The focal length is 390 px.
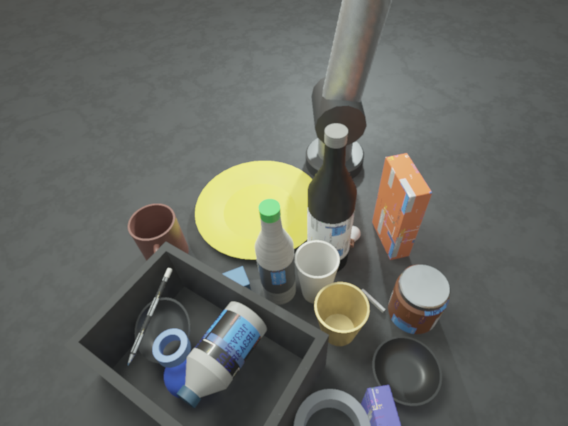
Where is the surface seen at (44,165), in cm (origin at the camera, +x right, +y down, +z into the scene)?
(-58.3, -11.5, 94.2)

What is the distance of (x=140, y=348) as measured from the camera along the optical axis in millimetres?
583

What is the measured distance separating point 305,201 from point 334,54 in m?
0.292

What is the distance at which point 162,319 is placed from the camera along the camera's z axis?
0.604m

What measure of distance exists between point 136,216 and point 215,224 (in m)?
0.155

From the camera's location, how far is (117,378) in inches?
19.53

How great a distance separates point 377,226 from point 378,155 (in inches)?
8.85

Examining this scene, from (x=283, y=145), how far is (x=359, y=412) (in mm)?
614

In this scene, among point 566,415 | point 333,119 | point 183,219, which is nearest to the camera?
point 566,415

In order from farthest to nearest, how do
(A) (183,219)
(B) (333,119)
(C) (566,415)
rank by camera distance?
(A) (183,219)
(B) (333,119)
(C) (566,415)

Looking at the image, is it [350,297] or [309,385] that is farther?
[350,297]

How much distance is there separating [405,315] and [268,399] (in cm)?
24.4

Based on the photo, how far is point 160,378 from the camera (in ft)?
1.990

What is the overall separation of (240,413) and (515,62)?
1.183 meters

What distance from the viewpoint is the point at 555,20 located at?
1.270 m

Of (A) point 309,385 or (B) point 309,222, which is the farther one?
(B) point 309,222

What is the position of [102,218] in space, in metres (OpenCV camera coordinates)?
(-0.387, 0.011, 0.826)

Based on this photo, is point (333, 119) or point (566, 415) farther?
point (333, 119)

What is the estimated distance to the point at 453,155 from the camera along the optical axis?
2.939 ft

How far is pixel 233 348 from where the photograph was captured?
0.520 m

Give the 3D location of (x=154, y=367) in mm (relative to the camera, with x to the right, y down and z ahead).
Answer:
(-207, 247, 618)

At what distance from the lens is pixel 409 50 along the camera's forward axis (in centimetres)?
119.7

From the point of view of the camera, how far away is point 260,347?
630 millimetres
